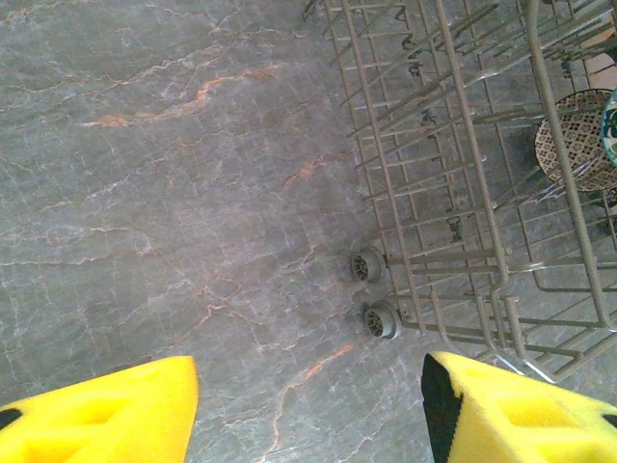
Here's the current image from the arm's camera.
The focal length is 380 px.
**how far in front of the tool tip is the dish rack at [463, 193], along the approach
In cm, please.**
36.2 cm

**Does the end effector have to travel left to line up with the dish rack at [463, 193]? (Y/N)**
N

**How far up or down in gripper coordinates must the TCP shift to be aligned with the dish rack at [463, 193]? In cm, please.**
down by 8.3 cm

